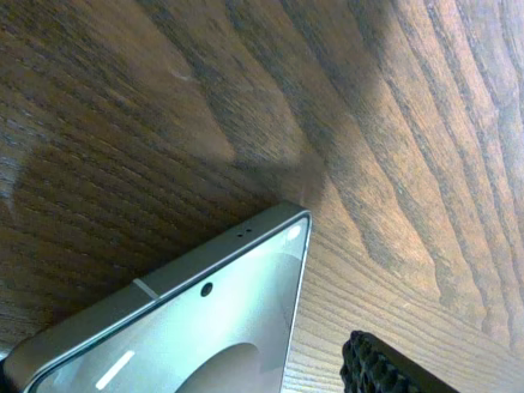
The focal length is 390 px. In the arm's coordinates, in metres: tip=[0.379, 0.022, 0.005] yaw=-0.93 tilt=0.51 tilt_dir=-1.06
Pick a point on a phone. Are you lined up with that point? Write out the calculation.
Phone: pixel (164, 361)
Going straight down, the gripper lands at: (201, 347)
Offset right in the picture ≈ -0.010 m
Offset up in the picture ≈ 0.003 m
Picture right, in the arm's axes = (cos(yaw), sin(yaw)) = (cos(-0.93), sin(-0.93)) = (0.598, -0.802)
Picture up, in the arm's axes = (-sin(yaw), cos(yaw)) = (0.802, 0.598)
Move = offset right * picture right + offset up * picture up = -0.010 * (0.598, -0.802) + 0.003 * (0.802, 0.598) = (-0.004, 0.010) m
Target = tip + move = (0.379, 0.022) + (-0.004, 0.010) = (0.375, 0.032) m
Distance to move = sqrt((-0.004)^2 + 0.010^2) = 0.011 m
Lined up (within 0.02 m)? 0.011 < 0.02, so yes
